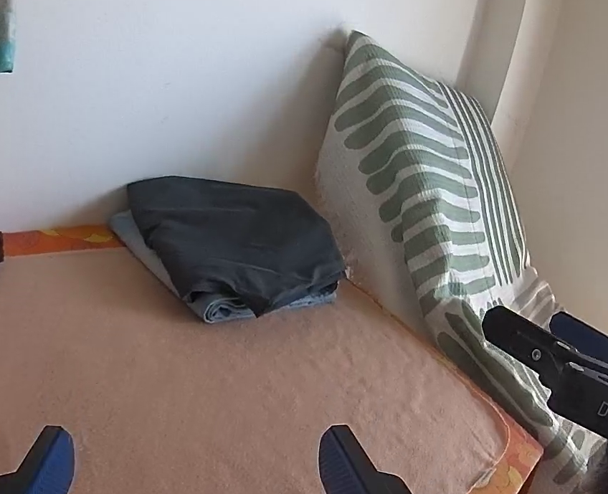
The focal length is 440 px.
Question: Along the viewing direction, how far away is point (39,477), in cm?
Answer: 7.2 cm

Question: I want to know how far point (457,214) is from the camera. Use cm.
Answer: 77.8 cm

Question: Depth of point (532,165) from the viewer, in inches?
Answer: 47.9 in

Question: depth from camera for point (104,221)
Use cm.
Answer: 62.6 cm

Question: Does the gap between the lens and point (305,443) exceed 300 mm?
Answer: Yes

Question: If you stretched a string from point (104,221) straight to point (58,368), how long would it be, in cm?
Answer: 33.4 cm

